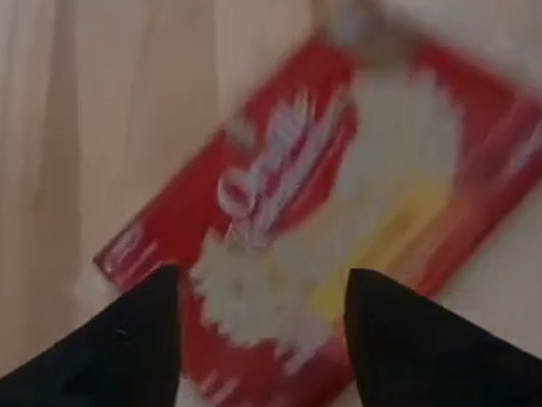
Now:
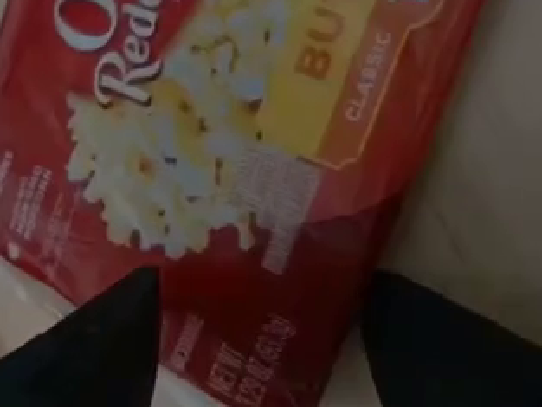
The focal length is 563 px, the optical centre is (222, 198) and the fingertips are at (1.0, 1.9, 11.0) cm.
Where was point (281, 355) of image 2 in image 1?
out of view
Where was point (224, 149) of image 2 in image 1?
[287, 301]
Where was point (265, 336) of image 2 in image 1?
[270, 404]
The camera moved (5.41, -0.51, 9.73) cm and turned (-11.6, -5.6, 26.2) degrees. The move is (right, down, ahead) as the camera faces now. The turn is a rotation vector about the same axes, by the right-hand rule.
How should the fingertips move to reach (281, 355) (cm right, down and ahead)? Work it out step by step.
In image 1: out of view, so can't triangulate
Estimated depth ≈ 10.9 cm
Right of the camera = (x - centre x) · depth / focal length = (281 - 222) · 10.9 / 563 = 1.1 cm
Down from the camera = (y - centre y) · depth / focal length = (355 - 198) · 10.9 / 563 = 3.0 cm
Offset = (right, down, depth) - fingertips = (1.1, 3.0, 10.9) - (1.0, 1.9, 11.0) = (0.1, 1.1, -0.1) cm
Between the fingers? maybe
